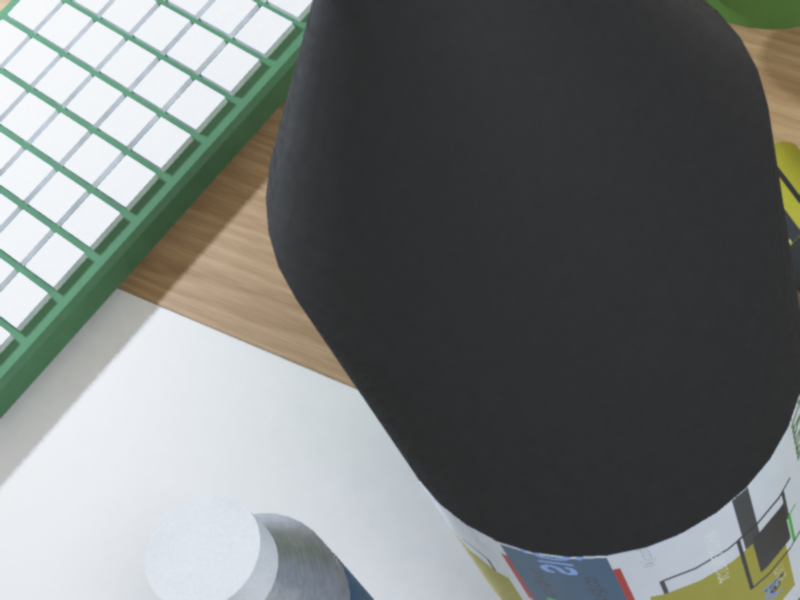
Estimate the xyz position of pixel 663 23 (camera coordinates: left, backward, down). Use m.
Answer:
(-0.041, -0.255, -0.043)

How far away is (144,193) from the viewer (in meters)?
0.589

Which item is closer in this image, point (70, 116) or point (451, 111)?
point (451, 111)

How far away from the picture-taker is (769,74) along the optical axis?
55.7cm

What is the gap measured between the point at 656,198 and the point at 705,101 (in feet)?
0.062

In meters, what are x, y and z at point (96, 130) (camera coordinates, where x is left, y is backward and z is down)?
(0.112, -0.611, -0.063)

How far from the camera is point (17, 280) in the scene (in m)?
0.582

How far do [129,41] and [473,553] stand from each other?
0.325 meters

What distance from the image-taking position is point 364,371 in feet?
0.915

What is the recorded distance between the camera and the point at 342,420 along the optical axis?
539mm

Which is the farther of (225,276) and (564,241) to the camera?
(225,276)

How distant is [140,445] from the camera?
0.556m

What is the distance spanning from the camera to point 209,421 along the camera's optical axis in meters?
0.553

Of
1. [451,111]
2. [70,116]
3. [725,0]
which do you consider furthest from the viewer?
[70,116]

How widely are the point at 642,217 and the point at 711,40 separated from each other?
0.036m

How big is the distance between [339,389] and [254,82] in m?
0.126

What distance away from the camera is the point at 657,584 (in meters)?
0.341

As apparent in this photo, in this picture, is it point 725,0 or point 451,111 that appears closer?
point 451,111

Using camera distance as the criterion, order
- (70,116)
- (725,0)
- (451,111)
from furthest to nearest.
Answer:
(70,116) > (725,0) > (451,111)

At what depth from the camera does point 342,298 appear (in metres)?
0.268

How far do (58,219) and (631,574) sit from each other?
12.53 inches

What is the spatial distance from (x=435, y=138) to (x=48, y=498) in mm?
351

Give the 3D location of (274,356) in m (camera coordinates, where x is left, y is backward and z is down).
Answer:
(0.042, -0.558, 0.019)
